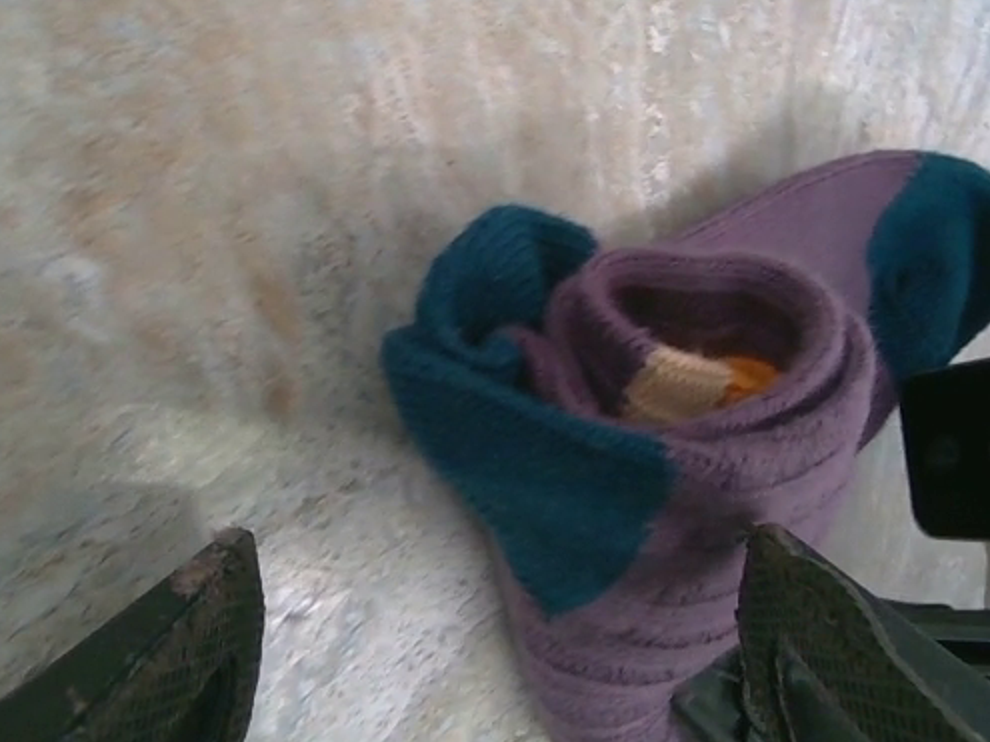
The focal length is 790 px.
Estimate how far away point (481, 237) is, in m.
0.12
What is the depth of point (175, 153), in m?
0.10
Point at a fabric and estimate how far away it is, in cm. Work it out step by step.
Pixel: (563, 373)
Edges: (438, 259), (835, 507)
Size in pixels = √((835 − 438)² + (507 − 259)²) = 468 px
Real size ≈ 6.8 cm
Distance = focal length × real size ÷ size in pixels = 790 × 6.8 ÷ 468 = 11.5 cm
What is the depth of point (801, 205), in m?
0.17
